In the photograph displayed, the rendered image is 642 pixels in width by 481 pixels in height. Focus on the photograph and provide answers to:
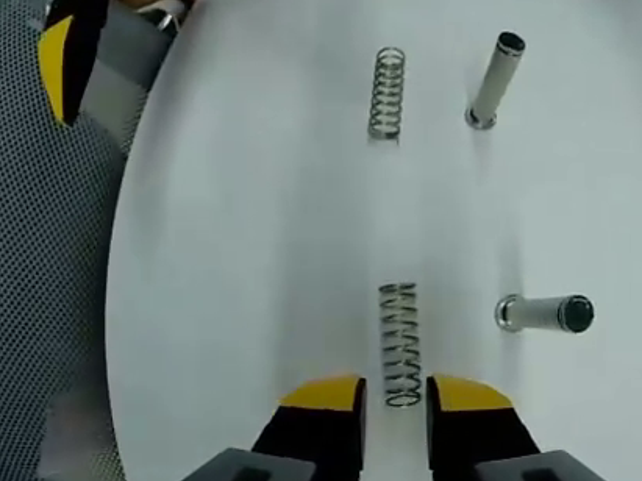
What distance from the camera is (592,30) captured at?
0.144m

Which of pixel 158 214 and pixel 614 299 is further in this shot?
pixel 158 214

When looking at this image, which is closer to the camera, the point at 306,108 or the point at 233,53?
the point at 306,108

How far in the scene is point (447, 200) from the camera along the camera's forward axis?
0.140 m

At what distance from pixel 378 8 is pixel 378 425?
0.237 m

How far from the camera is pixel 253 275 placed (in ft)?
0.496

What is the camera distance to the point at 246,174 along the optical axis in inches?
6.45

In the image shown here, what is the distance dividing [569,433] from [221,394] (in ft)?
0.553

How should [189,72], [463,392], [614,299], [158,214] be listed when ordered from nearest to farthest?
[463,392], [614,299], [158,214], [189,72]

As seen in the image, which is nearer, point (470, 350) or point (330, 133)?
point (470, 350)

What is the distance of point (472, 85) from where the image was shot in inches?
5.93

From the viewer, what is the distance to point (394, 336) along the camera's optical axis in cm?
13.2

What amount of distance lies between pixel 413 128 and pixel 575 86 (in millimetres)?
112

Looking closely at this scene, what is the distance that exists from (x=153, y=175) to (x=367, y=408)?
0.555ft

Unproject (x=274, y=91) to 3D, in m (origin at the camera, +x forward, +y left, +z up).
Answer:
(0.173, 0.029, 0.083)

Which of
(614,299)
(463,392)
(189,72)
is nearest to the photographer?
(463,392)

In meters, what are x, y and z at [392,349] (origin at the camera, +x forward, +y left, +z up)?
(0.132, -0.029, -0.046)

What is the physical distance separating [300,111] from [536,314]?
5.73 inches

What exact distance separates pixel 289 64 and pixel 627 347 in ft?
0.798

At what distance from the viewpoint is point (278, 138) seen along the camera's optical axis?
6.49 inches

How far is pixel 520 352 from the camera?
4.69 inches

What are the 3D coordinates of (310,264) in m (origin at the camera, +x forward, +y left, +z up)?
(0.147, 0.005, -0.011)

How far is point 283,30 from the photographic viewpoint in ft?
0.607
